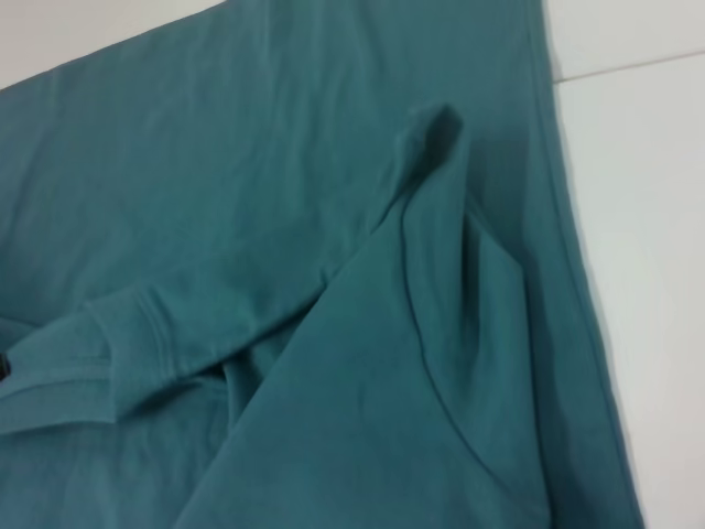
At what distance from the camera does the spot at 247,94 appear (cm)? Answer in JSON. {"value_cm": 41.6}
What's the extra depth of the spot at 65,212 beyond the spot at 586,406 (cm)? Answer in JSON. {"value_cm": 18.9}
depth from camera for the spot at 655,186
Report lengths in cm. Answer in JSON. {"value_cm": 27.1}
How far does the camera sit from the spot at 516,506 (cm)? Answer in JSON. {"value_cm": 22.5}
Report the depth value at the spot at 676,119. Report lengths in cm. Answer in JSON. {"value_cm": 28.4}
Depth reading at the spot at 463,462 (cm)? Answer in JSON. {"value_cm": 23.9}
